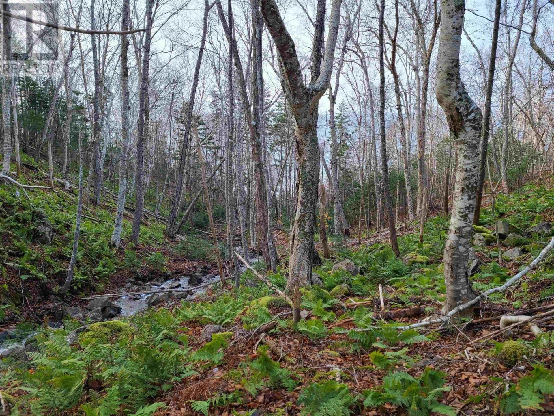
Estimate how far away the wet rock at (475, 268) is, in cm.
482.8
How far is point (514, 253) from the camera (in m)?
5.523
